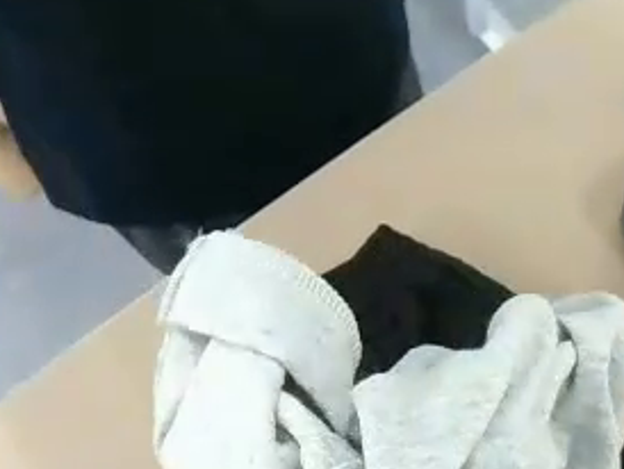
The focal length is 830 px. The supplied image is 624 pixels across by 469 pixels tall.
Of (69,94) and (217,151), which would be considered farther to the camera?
(217,151)

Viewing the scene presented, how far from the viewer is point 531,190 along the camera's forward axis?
56.2 centimetres

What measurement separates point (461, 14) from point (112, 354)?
1334mm

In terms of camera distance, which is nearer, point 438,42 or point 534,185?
point 534,185

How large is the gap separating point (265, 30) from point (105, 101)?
0.119 m

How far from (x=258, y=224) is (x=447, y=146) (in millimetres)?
146

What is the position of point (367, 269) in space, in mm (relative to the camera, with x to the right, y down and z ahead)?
(34, 21, 499)

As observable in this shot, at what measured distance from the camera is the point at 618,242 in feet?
1.757

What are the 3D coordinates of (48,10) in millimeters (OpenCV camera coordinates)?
(-160, -139, 478)

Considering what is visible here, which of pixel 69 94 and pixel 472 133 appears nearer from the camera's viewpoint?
pixel 69 94

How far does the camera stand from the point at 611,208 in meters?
0.547

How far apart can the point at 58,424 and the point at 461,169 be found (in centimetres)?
33.5

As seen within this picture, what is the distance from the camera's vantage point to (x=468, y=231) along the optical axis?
1.828ft

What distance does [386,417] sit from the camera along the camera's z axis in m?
0.146

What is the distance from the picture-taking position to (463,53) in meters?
1.650

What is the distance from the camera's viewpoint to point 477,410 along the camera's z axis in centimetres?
14.8

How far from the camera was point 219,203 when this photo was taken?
2.250 feet

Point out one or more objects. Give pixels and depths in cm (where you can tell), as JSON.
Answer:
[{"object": "grey sweatshirt", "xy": [518, 456]}, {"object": "black bottoms", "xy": [415, 283], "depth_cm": 49.4}]
